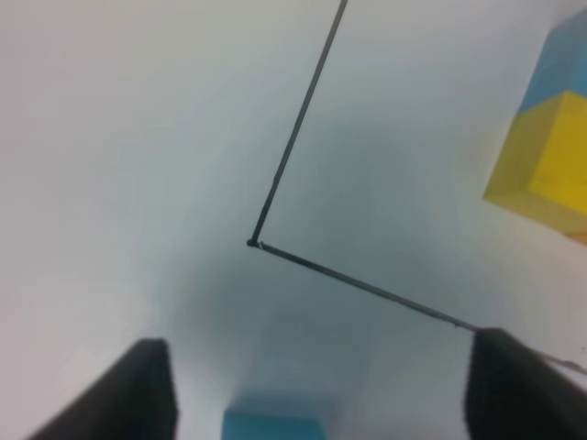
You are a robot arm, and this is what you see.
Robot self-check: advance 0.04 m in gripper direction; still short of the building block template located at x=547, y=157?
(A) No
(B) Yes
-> (B) Yes
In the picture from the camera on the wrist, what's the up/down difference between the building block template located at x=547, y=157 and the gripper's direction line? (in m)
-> up: 0.017 m
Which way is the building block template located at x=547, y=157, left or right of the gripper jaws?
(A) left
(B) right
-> (B) right
